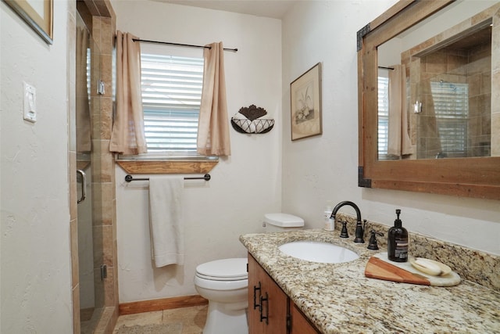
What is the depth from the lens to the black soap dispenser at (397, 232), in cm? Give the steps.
Edges: (397, 209), (397, 262)
Actual span across the line of sight ≈ 19.3 cm
Apparent span = 262 − 209 = 53 px
Focal length ≈ 260 px
Distance from the camera = focal length × actual span / apparent span = 260 × 19.3 / 53 = 94.7 cm
